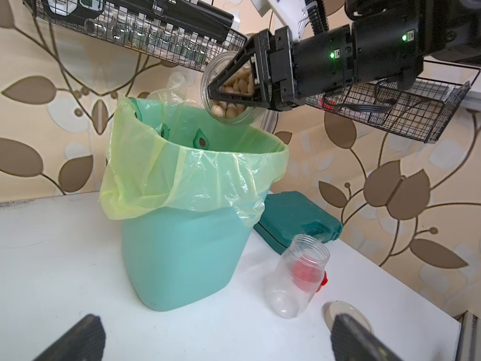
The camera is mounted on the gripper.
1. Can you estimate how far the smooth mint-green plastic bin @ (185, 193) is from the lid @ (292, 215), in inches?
About 18.0 inches, straight-line.
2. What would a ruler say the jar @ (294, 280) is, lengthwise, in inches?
Around 5.5 inches, longest side.
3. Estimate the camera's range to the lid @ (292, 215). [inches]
Roughly 24.8 inches.
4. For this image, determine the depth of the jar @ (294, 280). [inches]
Roughly 15.1 inches from the viewpoint.
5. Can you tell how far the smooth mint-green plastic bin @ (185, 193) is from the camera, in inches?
Approximately 9.5 inches.
